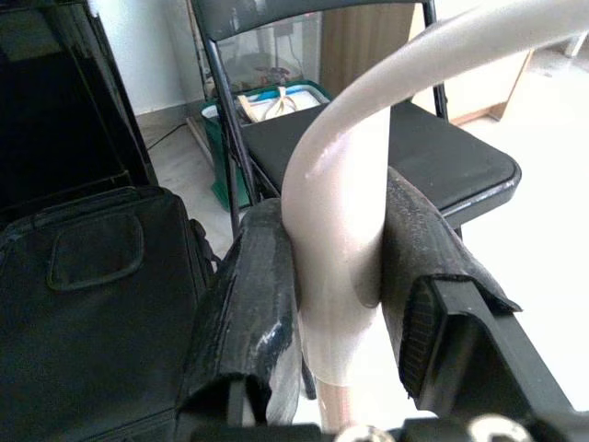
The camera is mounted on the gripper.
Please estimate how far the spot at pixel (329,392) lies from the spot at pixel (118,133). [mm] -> 829 millimetres
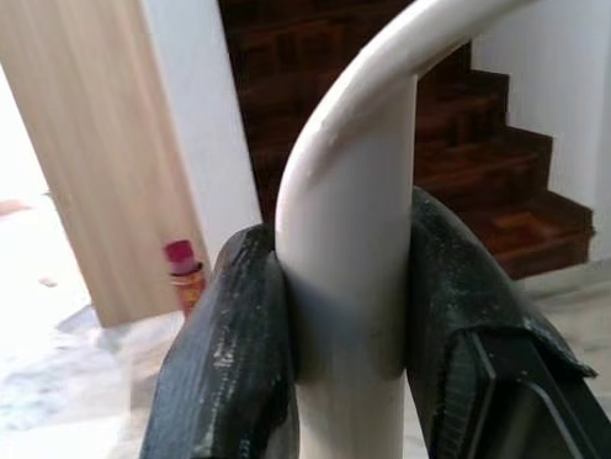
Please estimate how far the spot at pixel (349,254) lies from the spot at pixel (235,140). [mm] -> 967 millimetres
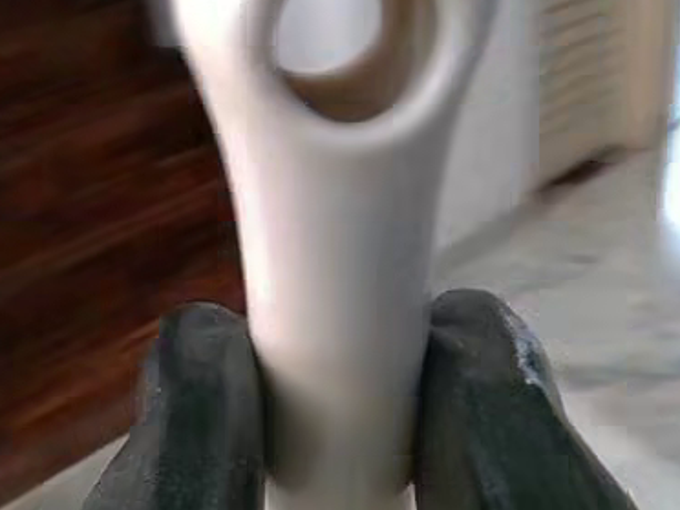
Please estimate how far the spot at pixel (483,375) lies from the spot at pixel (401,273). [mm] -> 14 millimetres
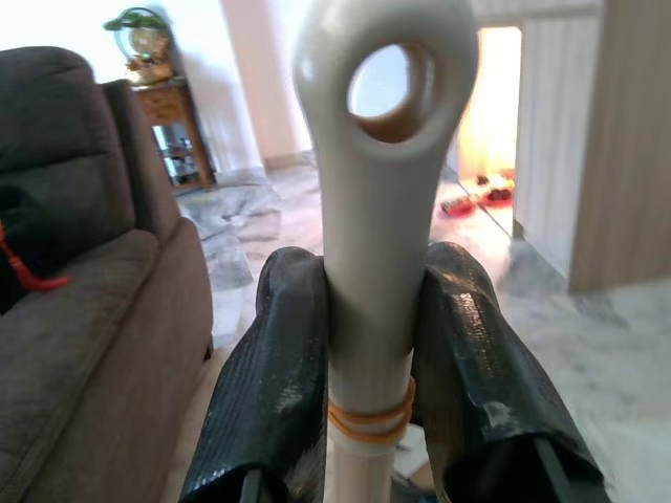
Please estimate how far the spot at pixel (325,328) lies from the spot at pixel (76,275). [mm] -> 854 millimetres
